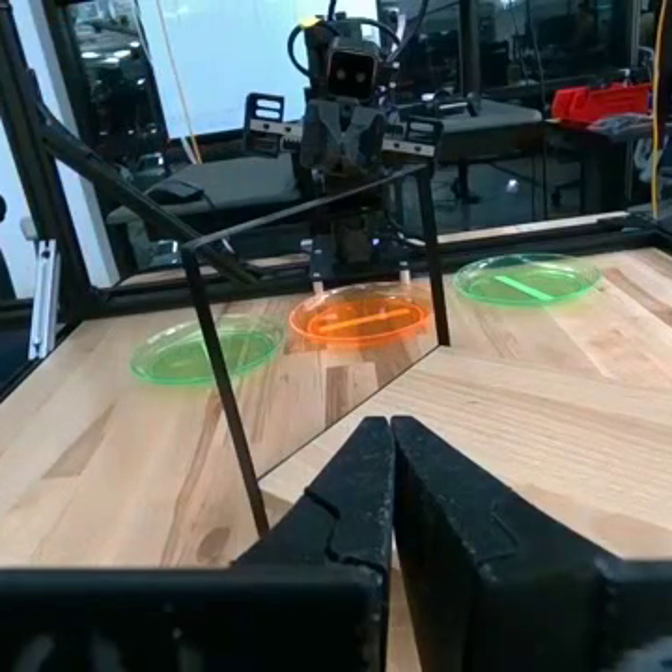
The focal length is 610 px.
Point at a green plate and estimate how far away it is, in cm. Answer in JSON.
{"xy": [531, 280], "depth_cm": 68.6}
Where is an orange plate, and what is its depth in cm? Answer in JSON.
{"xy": [359, 316], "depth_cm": 65.8}
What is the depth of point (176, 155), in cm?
330.8
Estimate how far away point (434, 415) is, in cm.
37.9
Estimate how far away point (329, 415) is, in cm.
48.0
